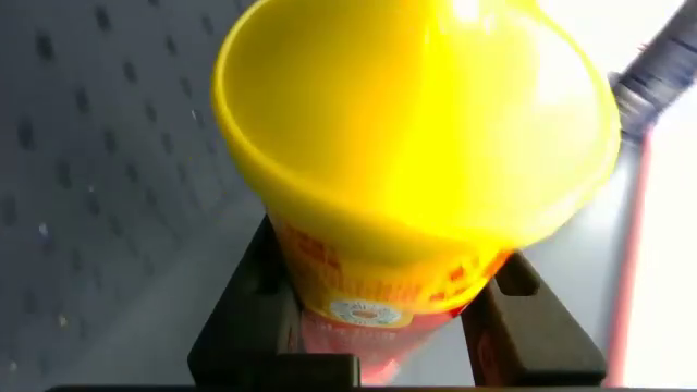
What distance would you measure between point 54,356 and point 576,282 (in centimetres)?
34.6

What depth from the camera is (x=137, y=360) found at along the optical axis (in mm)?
219

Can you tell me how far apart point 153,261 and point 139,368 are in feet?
0.219

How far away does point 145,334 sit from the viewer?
22.7 centimetres

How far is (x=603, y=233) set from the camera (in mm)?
287

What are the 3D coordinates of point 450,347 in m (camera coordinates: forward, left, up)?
(0.231, -0.066, -0.094)

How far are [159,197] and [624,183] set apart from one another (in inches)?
14.98

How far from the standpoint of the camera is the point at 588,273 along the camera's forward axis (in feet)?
0.872

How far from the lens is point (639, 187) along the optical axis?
0.317m

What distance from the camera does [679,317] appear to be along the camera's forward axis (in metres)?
0.254

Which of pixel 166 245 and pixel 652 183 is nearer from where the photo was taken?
pixel 166 245

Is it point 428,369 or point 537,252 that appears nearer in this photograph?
point 428,369

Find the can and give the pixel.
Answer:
(414, 130)

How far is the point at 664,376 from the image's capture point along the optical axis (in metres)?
0.231

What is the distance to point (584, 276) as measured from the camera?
0.868 feet

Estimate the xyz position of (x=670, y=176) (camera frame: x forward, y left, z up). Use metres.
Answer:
(0.326, -0.295, 0.024)

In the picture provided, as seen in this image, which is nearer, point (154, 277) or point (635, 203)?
point (154, 277)

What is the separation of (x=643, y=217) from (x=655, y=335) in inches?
4.07
